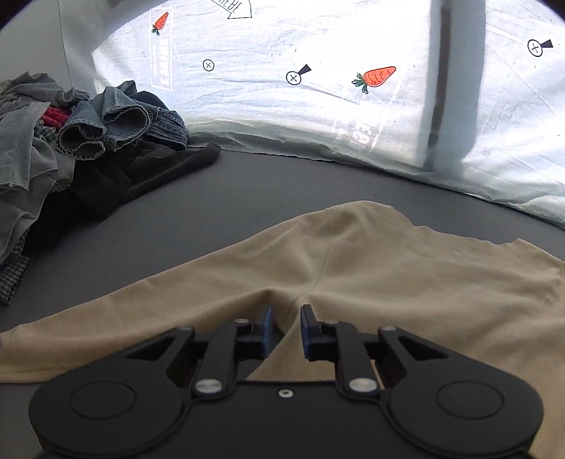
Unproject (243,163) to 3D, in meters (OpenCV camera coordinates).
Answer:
(-0.077, -0.141, 0.437)

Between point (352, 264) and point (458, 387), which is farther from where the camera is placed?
point (352, 264)

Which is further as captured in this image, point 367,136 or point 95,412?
point 367,136

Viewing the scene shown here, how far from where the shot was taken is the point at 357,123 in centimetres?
39.0

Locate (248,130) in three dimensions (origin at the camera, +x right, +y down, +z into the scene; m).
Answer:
(-0.080, -0.230, 0.488)

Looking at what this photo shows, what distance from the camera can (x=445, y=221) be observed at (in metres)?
0.294

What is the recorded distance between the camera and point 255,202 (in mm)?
341

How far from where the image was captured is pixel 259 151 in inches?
18.34

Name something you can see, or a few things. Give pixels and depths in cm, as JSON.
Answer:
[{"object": "white carrot-print curtain", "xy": [318, 88], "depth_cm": 38.0}]

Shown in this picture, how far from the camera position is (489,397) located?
1.59 inches

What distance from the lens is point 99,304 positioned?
0.699ft

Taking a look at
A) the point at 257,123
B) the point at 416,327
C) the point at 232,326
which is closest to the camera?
the point at 232,326

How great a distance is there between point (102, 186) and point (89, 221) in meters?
0.066

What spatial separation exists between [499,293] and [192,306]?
29.4 cm

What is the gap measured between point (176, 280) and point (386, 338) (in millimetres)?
211

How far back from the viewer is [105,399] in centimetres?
4.2

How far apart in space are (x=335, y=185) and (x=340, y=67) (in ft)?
0.633

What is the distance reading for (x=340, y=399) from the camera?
5.1cm
